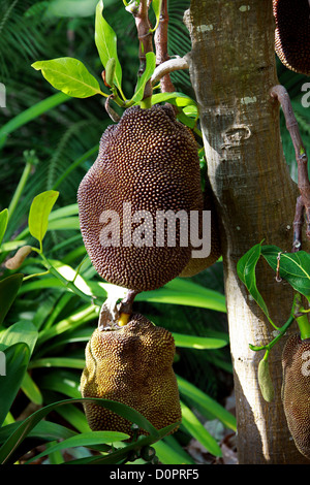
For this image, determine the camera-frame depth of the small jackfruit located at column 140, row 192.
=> The depth is 1.41 m.
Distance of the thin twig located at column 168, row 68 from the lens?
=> I'd estimate 1.48 m.
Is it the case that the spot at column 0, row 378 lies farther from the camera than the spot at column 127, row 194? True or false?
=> True
